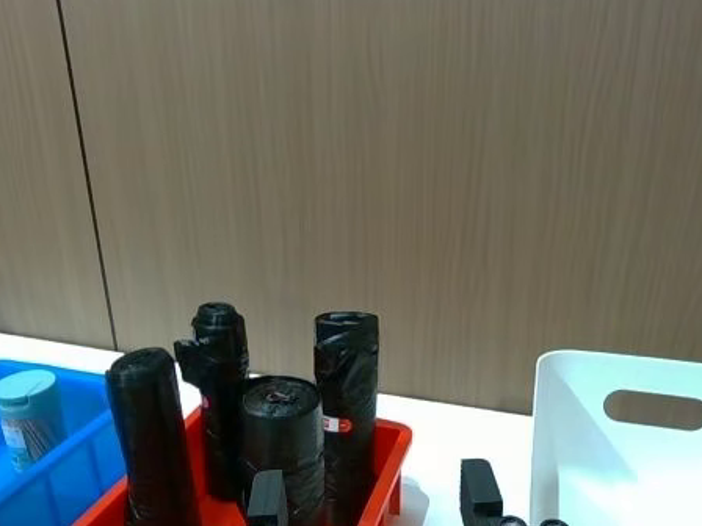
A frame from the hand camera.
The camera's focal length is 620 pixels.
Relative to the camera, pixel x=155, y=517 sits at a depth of 0.380 m.
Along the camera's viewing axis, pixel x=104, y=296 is 0.734 m out.
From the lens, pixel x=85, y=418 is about 0.549 m away.
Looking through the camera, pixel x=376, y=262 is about 0.612 m away.
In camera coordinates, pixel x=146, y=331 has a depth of 0.729 m.
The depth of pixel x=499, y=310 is 0.586 m.
